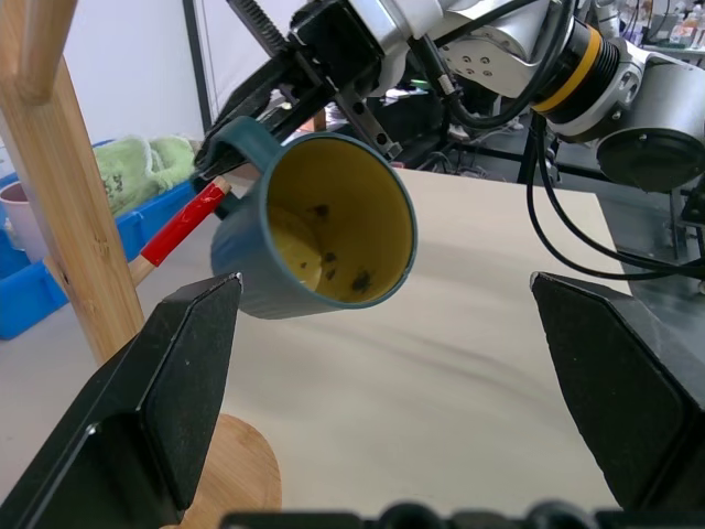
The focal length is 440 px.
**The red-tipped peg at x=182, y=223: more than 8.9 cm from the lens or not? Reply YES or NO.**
YES

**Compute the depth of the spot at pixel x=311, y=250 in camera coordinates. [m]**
~0.253 m

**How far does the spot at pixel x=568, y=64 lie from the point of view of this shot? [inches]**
~10.2 in

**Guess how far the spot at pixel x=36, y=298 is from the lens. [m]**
~0.411 m

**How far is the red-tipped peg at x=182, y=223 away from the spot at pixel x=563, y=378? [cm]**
~16.1 cm

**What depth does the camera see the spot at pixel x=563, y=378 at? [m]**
~0.089 m

